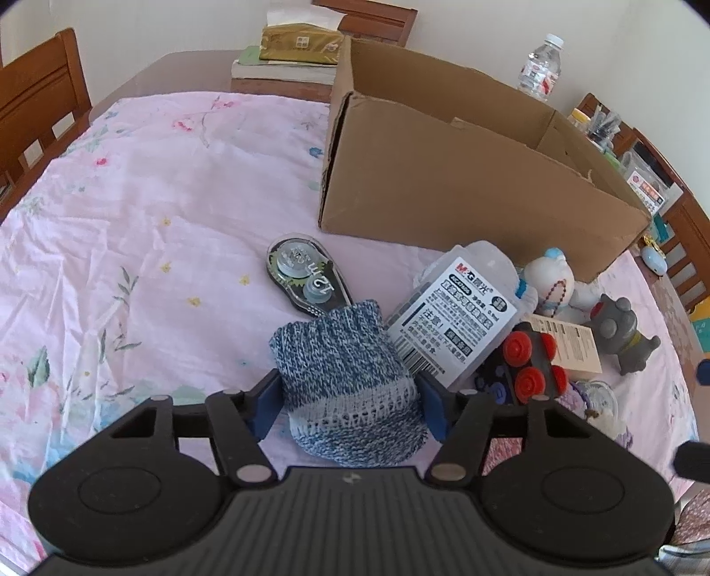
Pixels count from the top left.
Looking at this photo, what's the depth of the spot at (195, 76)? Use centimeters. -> 38.7 centimeters.
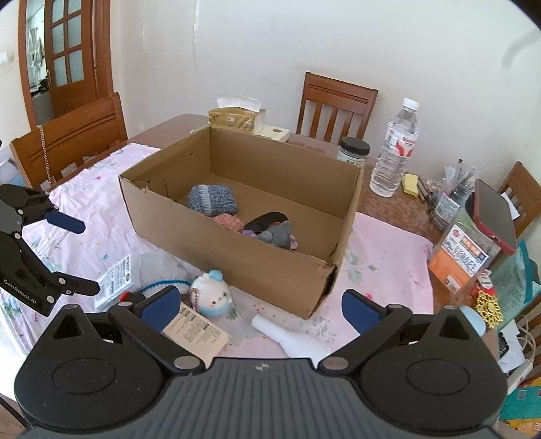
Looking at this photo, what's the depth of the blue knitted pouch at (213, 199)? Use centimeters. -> 38.2 centimeters.
